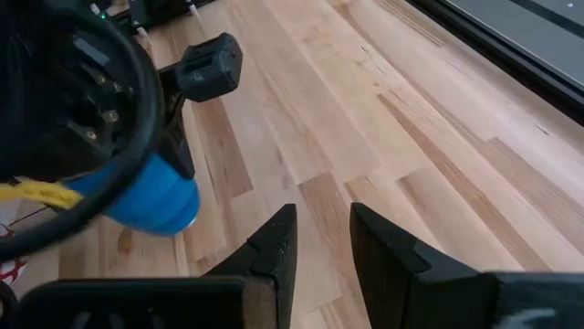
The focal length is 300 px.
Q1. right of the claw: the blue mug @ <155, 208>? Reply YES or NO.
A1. NO.

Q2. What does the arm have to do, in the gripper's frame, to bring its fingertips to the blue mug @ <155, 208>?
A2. 13.3 centimetres left / 6.8 centimetres down / 12.9 centimetres forward.

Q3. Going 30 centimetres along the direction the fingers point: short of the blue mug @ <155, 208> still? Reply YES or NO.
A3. NO.

